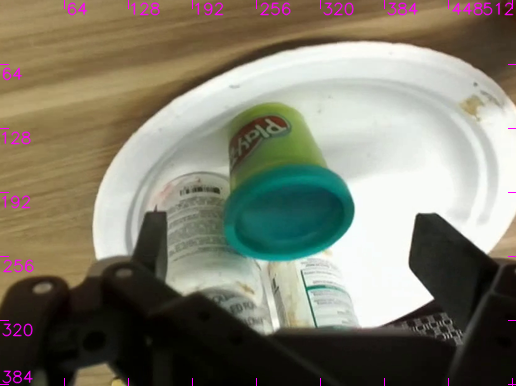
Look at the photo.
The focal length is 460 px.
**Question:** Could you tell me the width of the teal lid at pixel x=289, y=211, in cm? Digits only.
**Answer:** 4.9

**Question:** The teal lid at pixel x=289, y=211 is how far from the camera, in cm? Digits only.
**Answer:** 17.7

